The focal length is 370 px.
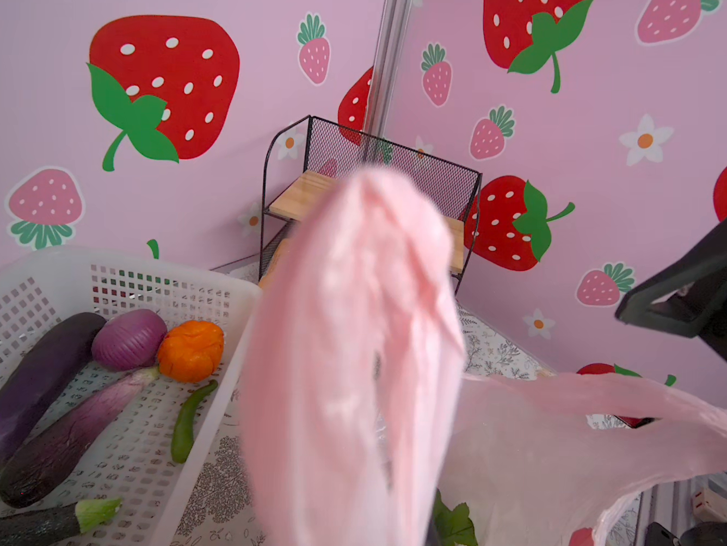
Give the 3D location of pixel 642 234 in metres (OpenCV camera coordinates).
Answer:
(0.433, -0.056, 0.521)

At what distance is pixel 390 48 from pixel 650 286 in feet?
2.28

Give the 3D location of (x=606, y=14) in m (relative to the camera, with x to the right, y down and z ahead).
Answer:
(0.336, -0.330, 0.483)

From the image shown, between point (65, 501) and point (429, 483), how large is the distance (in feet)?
1.42

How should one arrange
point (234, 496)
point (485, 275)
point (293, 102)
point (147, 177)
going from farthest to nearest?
point (485, 275) → point (293, 102) → point (147, 177) → point (234, 496)

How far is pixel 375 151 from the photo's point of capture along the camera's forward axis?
2.657 feet

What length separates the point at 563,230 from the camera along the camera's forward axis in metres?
0.60

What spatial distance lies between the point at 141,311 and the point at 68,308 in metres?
0.09

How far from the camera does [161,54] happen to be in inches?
19.23

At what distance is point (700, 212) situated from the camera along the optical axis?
466mm

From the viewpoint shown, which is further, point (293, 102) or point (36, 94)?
point (293, 102)

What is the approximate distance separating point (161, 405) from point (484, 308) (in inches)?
23.11

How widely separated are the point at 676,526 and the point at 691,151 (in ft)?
1.57

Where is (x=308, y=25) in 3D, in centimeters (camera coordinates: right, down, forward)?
(-8.1, -35.9, 60.4)

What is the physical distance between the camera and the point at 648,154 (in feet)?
1.61

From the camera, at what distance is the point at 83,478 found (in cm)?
38.1

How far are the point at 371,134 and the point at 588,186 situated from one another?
44.0 cm

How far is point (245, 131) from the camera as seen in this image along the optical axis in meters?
0.61

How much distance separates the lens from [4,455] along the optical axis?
0.37 meters

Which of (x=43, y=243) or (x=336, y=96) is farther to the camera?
(x=336, y=96)

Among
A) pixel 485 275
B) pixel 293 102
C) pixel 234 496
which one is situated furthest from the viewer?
pixel 485 275

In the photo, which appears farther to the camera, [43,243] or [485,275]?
[485,275]

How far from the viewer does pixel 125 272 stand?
48.9 cm
